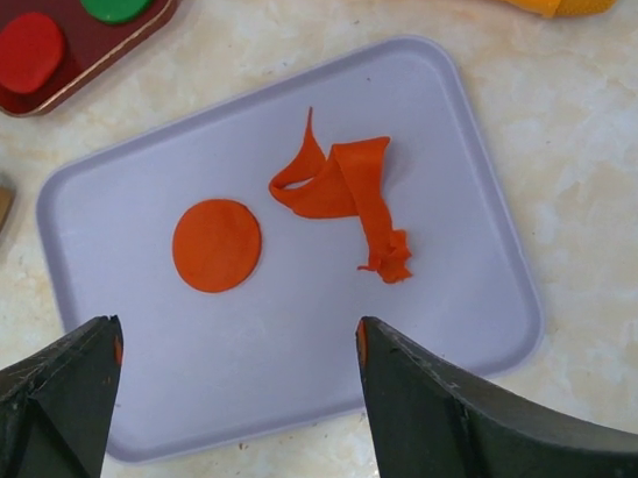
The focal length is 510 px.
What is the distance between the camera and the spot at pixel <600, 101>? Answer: Roughly 0.334 meters.
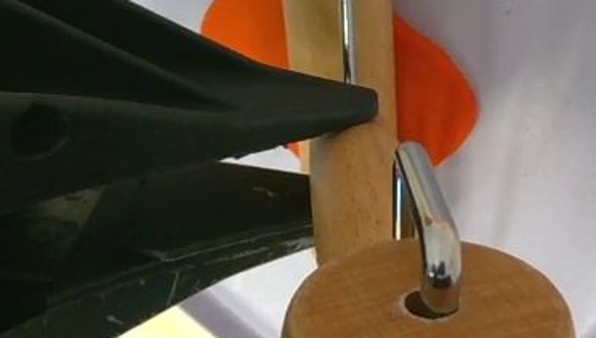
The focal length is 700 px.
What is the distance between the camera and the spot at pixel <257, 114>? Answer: Roughly 0.146 meters.
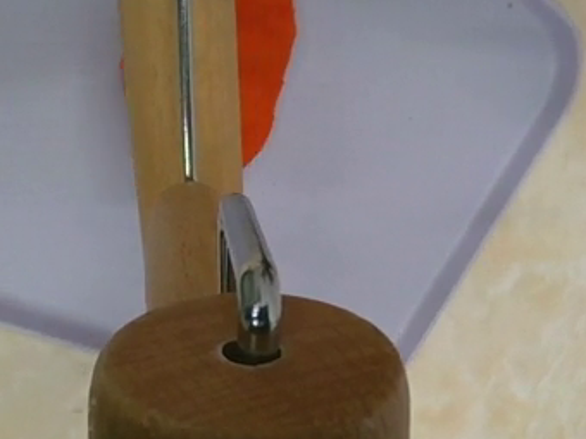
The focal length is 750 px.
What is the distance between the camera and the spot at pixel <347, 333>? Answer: Roughly 0.088 meters.
